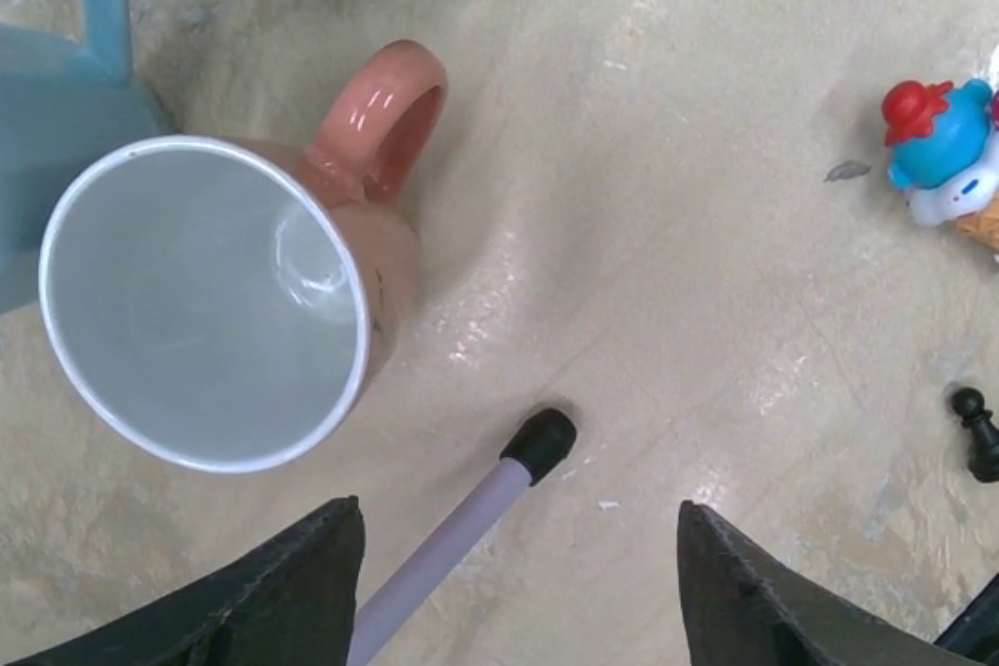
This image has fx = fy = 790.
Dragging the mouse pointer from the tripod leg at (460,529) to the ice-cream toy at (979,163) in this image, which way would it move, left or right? right
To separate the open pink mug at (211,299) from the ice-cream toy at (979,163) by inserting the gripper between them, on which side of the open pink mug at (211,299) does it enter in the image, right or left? right
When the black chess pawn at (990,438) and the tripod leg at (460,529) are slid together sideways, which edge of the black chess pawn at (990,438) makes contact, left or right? left
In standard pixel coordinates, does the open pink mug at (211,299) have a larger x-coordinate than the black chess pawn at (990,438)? no
